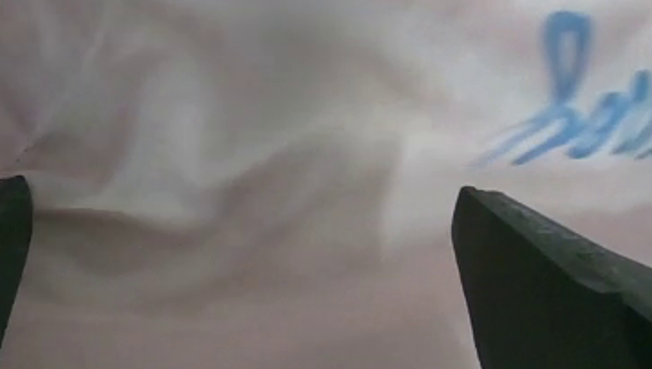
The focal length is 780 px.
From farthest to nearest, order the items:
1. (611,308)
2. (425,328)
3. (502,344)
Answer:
(425,328), (502,344), (611,308)

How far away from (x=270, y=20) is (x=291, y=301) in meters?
0.069

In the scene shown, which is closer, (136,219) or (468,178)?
(136,219)

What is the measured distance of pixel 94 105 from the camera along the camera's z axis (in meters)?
0.170

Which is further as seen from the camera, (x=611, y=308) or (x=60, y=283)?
(x=60, y=283)

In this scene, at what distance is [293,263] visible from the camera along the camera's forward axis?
0.193 meters

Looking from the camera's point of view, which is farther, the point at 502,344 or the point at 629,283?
the point at 502,344

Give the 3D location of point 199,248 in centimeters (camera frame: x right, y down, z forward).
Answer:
(-3.0, 1.5, 18.3)

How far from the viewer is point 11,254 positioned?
14.2cm

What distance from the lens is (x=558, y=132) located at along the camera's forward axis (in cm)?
22.0

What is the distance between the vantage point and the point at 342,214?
196mm

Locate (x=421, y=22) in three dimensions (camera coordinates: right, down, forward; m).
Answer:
(0.024, -0.041, 0.195)

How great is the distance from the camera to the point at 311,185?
191mm

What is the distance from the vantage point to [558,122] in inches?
8.59

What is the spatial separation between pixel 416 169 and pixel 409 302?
34 millimetres

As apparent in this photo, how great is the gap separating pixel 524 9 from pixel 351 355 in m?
0.099

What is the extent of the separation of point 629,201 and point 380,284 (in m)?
0.085

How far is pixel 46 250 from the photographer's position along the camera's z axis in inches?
6.77

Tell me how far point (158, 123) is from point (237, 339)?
0.056 m

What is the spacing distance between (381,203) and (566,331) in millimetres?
98

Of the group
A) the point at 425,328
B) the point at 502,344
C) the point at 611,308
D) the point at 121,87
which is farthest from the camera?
the point at 425,328

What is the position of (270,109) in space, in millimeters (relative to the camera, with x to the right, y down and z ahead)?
(-14, -18, 183)

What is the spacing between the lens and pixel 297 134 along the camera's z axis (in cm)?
18.6
